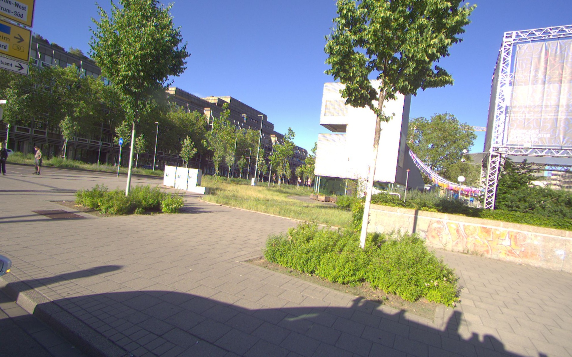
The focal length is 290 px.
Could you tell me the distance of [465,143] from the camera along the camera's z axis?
66118mm

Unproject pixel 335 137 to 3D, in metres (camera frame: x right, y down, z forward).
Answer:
(5.69, -5.61, 34.86)

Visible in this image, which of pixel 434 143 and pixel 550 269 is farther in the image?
pixel 434 143

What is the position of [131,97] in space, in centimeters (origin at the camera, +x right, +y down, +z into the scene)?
(-462, -254, 870)

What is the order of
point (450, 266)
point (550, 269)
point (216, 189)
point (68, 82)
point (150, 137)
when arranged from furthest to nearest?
point (150, 137) > point (68, 82) > point (216, 189) > point (550, 269) > point (450, 266)

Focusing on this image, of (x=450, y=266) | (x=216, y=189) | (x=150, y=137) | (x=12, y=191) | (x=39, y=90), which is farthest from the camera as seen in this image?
(x=150, y=137)

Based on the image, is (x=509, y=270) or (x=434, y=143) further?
(x=434, y=143)

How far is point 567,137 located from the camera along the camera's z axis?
11740 millimetres

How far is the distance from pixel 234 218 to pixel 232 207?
9.09ft

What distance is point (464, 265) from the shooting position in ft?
20.9

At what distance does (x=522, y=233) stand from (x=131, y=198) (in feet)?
33.2

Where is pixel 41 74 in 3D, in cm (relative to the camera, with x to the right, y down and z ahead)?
(-3983, -1747, 4759)

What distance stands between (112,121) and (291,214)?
63980 mm

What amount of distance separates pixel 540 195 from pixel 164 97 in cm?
1528

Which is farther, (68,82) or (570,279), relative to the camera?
(68,82)

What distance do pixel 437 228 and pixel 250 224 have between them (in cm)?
514

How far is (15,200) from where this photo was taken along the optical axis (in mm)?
8104

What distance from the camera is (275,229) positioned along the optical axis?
8022mm

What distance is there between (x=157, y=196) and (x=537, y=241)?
1012cm

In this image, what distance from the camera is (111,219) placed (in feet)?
22.9

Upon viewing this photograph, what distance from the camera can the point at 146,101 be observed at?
8.83 metres

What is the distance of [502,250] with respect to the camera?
7.32 m

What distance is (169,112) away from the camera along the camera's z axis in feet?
30.7
